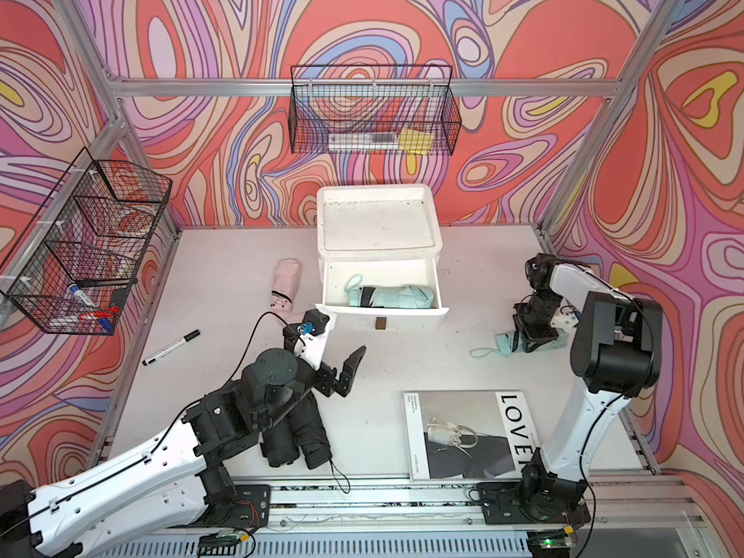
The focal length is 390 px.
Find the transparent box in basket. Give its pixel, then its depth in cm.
(341, 141), 83.4 cm
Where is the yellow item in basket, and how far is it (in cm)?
(413, 139), 92.4 cm
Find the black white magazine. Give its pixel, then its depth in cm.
(450, 435), 79.7 cm
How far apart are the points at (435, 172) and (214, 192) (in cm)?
65.6
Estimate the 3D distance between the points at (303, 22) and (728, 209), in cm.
87.0
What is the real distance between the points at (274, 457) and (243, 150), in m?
0.766
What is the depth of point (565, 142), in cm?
105.0
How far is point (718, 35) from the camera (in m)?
0.694
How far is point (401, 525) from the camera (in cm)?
73.9
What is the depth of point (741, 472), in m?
0.657
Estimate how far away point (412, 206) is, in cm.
93.8
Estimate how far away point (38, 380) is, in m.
0.728
